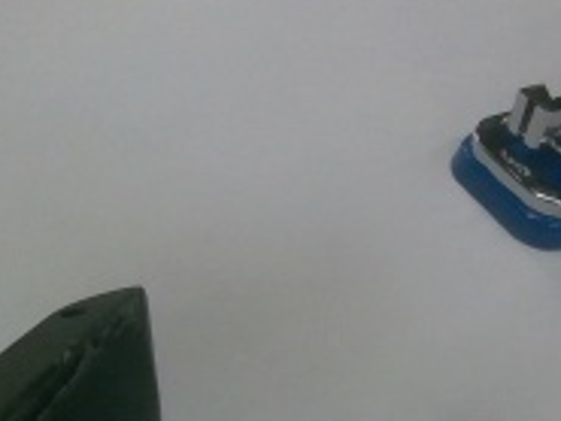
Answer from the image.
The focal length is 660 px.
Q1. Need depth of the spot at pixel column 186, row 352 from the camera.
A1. roughly 7.1in

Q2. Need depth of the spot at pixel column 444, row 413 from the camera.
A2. roughly 6.5in

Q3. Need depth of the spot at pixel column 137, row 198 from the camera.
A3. roughly 8.9in

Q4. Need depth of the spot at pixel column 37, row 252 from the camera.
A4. roughly 8.2in

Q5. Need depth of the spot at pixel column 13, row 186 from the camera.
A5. roughly 9.1in

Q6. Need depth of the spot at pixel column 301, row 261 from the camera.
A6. roughly 8.1in

